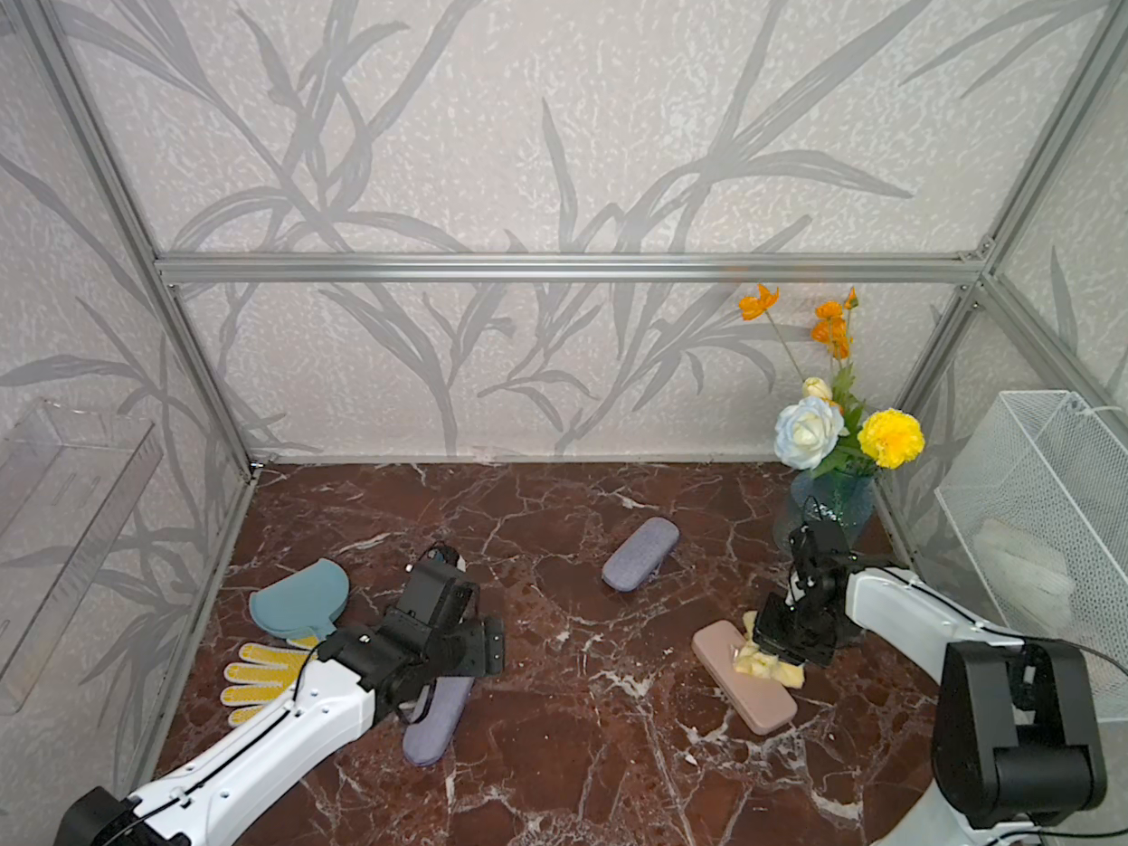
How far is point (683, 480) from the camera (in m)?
1.216
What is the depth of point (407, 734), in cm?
87.6
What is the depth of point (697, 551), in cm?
111.2
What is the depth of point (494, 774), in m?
0.875
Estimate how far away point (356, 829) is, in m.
0.832
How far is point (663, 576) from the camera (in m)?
1.077
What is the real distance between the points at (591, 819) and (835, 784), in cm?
32.2
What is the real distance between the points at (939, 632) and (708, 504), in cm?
63.9
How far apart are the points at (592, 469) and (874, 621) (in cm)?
65.3
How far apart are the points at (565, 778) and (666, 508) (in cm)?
50.1
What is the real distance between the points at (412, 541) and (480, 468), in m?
0.199
